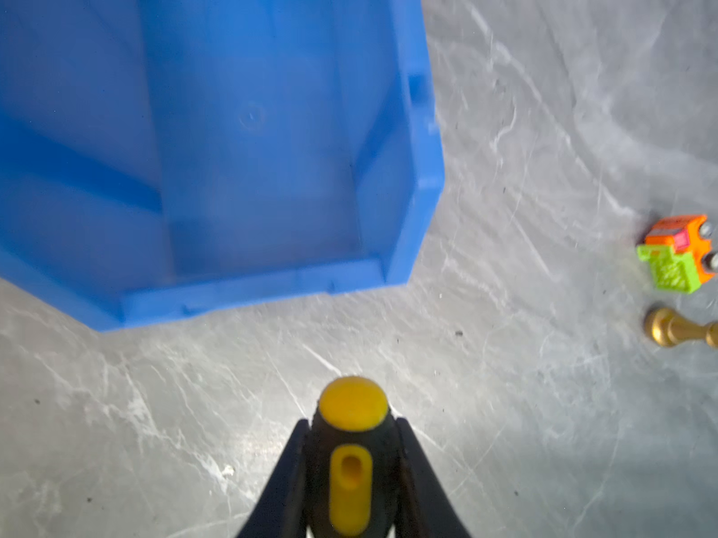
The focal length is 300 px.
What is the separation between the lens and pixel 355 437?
0.241 ft

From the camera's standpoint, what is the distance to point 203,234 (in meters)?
0.196

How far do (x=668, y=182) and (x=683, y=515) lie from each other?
9.90 inches

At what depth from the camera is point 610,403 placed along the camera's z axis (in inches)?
9.42

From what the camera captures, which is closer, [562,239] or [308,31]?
[308,31]

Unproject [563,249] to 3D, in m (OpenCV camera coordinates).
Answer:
(0.158, -0.015, 0.234)

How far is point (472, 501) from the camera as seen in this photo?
0.739 feet

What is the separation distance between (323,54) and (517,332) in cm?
23.3

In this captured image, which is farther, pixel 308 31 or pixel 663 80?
pixel 663 80

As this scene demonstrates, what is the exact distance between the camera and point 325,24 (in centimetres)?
20.4

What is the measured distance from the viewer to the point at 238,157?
19.8cm

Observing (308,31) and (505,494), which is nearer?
(308,31)

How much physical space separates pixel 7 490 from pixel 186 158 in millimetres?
223

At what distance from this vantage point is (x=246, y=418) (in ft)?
0.669

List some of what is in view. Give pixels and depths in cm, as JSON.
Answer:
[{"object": "screwdriver", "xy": [350, 469], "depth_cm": 7.4}]

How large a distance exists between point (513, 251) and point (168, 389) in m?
0.258

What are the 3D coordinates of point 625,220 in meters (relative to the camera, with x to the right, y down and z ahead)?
(0.212, -0.036, 0.241)

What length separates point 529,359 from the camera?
9.07 inches
